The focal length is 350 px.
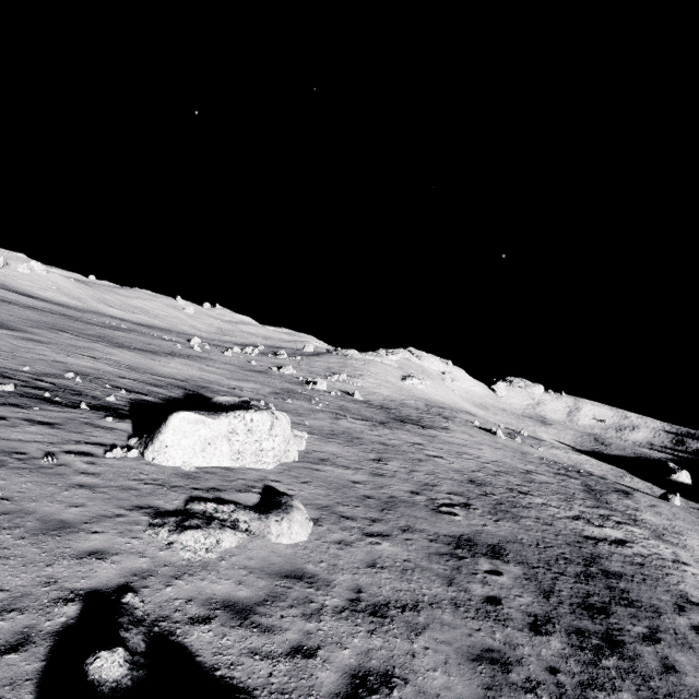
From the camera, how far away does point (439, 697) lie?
5613mm

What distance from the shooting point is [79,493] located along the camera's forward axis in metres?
8.19

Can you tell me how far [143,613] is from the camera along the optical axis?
18.1 ft

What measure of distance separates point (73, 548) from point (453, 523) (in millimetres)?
12521

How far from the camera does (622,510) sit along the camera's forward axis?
85.1ft

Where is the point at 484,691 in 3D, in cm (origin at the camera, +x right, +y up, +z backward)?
(232, -588, -600)

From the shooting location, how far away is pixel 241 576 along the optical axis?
709cm

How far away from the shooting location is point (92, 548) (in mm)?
6555

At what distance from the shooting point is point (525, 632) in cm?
810

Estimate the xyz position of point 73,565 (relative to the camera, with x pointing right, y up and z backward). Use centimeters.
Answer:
(-477, -373, -604)

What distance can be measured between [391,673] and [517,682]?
2.60m

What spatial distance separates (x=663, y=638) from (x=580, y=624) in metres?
2.79

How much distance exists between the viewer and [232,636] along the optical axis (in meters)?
5.61

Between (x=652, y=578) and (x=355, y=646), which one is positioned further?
(x=652, y=578)

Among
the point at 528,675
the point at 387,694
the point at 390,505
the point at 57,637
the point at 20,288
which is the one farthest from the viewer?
the point at 20,288

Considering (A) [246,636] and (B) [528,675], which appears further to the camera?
(B) [528,675]

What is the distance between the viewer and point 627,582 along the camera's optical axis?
13.1 meters

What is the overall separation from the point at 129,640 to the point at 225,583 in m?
2.06

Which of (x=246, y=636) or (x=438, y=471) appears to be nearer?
(x=246, y=636)

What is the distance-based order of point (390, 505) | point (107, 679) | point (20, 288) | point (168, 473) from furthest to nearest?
point (20, 288) → point (390, 505) → point (168, 473) → point (107, 679)

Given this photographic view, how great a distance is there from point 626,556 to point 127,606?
20099 millimetres

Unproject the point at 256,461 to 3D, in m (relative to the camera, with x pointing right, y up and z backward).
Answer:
(-3.57, -4.28, -13.35)

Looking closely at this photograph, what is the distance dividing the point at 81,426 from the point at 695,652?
19.7 metres
